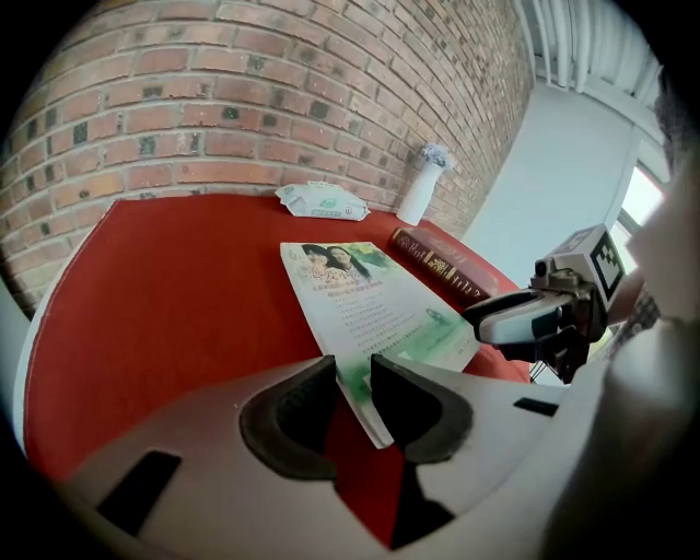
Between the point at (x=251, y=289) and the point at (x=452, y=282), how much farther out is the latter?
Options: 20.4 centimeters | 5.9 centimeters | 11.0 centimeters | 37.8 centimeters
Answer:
11.0 centimeters
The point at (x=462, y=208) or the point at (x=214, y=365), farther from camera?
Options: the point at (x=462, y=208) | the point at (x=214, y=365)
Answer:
the point at (x=462, y=208)
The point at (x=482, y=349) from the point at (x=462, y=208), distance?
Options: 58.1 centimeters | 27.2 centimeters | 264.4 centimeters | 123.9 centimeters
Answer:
123.9 centimeters
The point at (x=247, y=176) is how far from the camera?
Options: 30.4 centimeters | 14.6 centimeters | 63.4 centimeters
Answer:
30.4 centimeters
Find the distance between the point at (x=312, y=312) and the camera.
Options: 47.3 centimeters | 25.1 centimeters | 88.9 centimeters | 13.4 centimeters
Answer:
13.4 centimeters
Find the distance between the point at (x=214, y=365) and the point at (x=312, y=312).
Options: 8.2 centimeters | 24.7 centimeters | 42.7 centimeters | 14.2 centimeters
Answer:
8.2 centimeters
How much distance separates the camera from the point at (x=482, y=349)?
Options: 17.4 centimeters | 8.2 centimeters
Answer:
17.4 centimeters
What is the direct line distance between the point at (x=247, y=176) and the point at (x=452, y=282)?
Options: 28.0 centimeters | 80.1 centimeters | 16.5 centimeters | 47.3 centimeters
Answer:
47.3 centimeters
